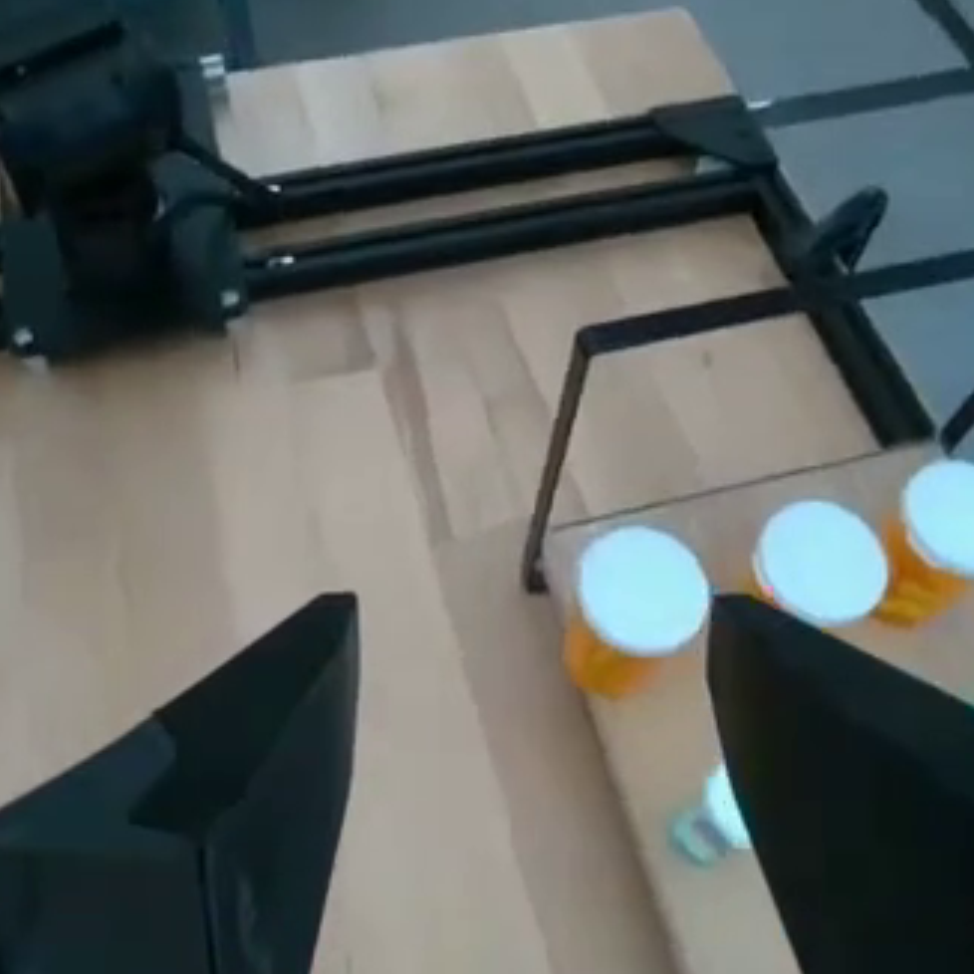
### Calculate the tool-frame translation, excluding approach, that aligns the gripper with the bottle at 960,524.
Right: 18.3 cm; down: 8.7 cm

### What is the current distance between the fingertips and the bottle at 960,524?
About 30.3 cm

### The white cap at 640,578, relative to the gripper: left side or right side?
Right

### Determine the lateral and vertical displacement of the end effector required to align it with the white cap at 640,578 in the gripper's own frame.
Right: 6.3 cm; down: 10.0 cm

